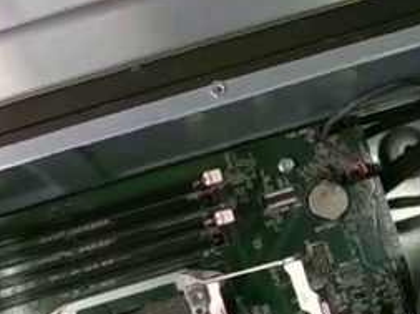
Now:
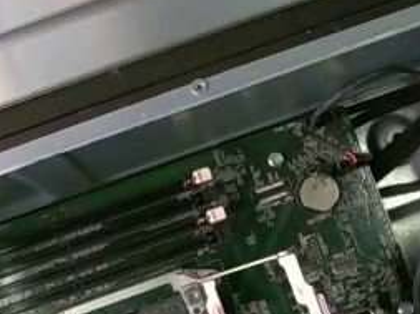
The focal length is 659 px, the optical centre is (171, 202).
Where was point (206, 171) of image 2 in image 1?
[217, 173]
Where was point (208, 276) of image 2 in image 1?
[213, 278]
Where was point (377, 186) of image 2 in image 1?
[386, 198]
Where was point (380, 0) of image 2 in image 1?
[404, 13]
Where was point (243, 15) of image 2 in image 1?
[261, 19]
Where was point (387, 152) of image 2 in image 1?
[398, 163]
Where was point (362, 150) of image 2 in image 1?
[373, 160]
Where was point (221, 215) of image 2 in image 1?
[229, 217]
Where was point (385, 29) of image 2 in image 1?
[408, 41]
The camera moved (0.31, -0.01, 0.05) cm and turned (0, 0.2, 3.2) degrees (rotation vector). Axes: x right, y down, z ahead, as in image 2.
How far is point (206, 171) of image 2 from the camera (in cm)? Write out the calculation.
Same point in image 1: (217, 173)
Lens distortion: small
Corrected for the turn = (217, 173) rotated by (0, -0.2, -3.2) degrees = (213, 171)
Disparity in x = 213 - 206 = 7 px, too small to triangulate
Depth: about 32.5 cm
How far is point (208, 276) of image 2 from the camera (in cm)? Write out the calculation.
Same point in image 1: (213, 278)
Lens distortion: small
Corrected for the turn = (213, 278) rotated by (0, -0.2, -3.2) degrees = (215, 276)
Disparity in x = 215 - 208 = 7 px, too small to triangulate
Depth: about 33.0 cm
